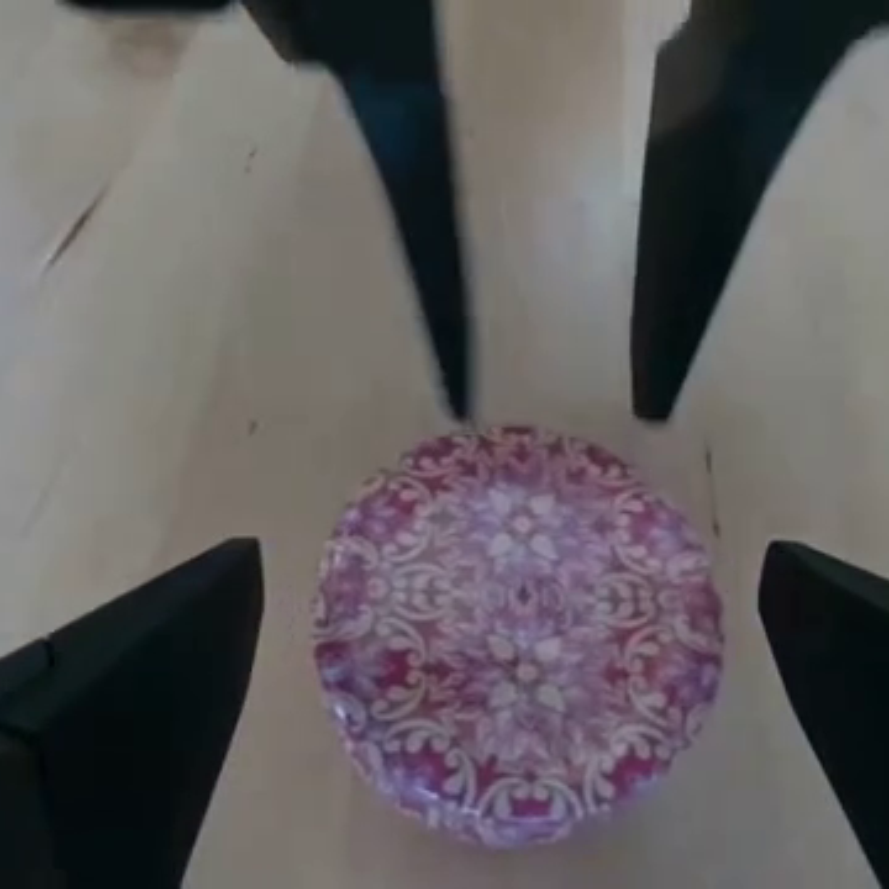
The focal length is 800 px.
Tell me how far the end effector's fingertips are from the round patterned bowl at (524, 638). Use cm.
1
